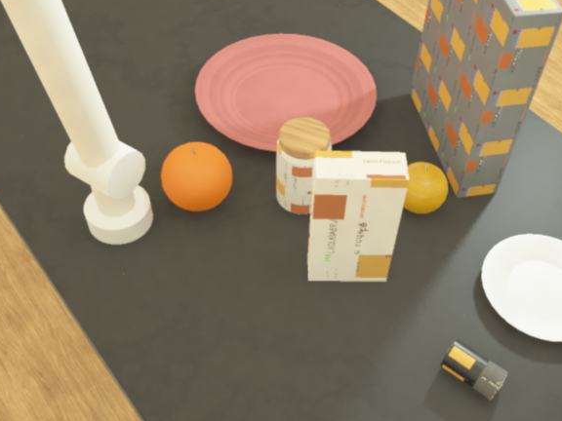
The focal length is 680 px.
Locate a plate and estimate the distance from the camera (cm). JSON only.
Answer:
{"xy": [284, 88], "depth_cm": 98.9}

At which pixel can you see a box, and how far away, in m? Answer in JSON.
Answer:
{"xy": [355, 214], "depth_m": 0.684}

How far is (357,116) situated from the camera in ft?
3.058

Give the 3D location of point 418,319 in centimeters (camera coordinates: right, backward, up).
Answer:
(15.3, -74.5, -12.1)

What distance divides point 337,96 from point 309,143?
239mm

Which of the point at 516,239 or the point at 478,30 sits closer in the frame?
the point at 478,30

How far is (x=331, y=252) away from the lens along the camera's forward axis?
2.410ft

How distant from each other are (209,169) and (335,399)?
0.973 ft

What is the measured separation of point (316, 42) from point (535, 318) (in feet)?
1.738

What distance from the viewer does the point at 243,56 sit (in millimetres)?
1018

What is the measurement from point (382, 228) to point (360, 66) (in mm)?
374

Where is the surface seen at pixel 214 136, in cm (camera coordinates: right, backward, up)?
(-9.0, -92.7, 10.0)

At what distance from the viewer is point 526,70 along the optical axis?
2.330 feet

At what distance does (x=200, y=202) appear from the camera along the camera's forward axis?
0.800m

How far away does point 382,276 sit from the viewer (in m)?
0.768

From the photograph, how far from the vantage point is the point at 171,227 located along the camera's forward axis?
82.6cm

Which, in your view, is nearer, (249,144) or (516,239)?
(516,239)

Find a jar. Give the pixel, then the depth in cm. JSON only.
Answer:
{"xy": [299, 162], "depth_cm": 76.8}

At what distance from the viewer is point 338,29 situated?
3.579 ft
